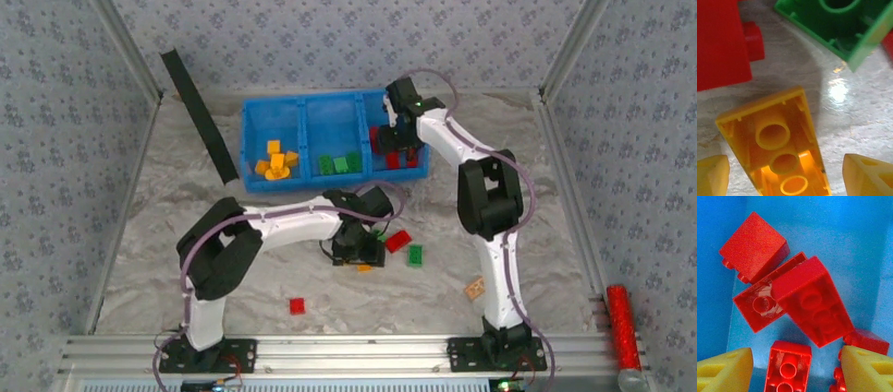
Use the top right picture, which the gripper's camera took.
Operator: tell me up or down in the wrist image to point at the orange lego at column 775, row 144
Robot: Up.
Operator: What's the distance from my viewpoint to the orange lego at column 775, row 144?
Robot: 2.9 inches.
